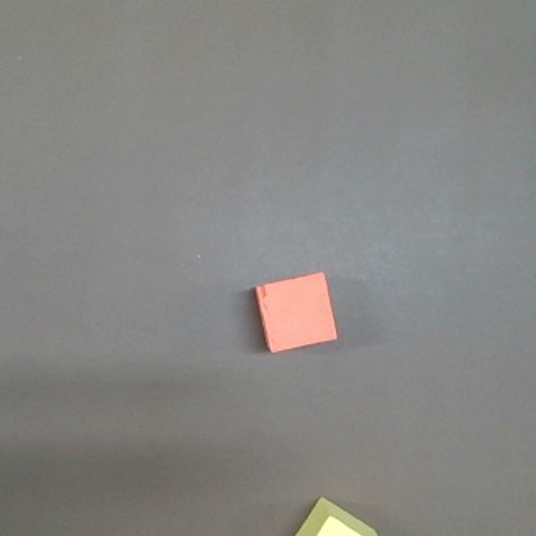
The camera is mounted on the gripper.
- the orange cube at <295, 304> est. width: 6 cm
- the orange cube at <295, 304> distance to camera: 54 cm
